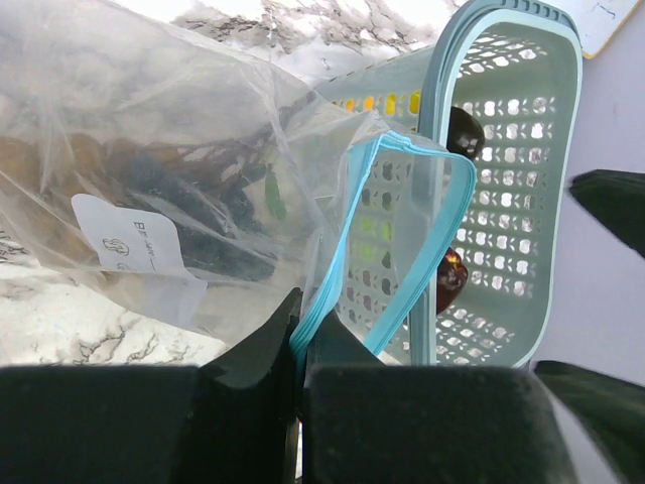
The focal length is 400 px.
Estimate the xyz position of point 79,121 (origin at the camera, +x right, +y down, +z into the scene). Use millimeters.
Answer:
(-161, -82, 254)

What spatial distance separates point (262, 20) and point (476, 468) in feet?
1.19

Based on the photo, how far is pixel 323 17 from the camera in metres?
0.36

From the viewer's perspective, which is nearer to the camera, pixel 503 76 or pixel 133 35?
pixel 133 35

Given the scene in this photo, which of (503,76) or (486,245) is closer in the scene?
(503,76)

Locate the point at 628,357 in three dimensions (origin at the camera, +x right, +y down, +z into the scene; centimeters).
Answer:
(52.5, 19.1, 67.9)

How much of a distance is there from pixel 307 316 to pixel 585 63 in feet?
2.70

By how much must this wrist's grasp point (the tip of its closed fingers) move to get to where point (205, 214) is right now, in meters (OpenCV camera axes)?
(-0.072, -0.040, 0.108)

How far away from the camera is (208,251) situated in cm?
25.2

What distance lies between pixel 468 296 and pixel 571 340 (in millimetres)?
443

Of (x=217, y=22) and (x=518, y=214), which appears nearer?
(x=217, y=22)

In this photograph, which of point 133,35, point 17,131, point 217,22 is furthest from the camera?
point 217,22

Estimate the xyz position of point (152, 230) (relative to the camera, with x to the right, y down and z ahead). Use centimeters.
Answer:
(-11.0, -1.1, 25.0)

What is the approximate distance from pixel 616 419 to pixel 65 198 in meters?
0.30

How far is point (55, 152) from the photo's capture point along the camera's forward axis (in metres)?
0.25

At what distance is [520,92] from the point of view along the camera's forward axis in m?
0.36

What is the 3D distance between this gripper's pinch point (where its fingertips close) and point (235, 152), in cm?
15.9

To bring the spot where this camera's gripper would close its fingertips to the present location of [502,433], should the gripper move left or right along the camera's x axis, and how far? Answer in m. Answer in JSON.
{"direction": "right", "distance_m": 0.021}

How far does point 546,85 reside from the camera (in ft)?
1.11

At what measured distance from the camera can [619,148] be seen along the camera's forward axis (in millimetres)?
662

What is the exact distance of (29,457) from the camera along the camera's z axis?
0.03m

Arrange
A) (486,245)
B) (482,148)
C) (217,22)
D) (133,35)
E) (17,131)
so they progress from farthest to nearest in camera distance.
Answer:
(486,245)
(482,148)
(217,22)
(133,35)
(17,131)

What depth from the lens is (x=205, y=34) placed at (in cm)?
29.7

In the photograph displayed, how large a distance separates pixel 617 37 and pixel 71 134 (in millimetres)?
818

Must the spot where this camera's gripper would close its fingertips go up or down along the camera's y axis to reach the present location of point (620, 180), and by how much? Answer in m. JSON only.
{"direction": "up", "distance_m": 0.044}

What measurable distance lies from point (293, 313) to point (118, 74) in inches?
9.41

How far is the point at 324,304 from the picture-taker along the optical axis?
10.3cm
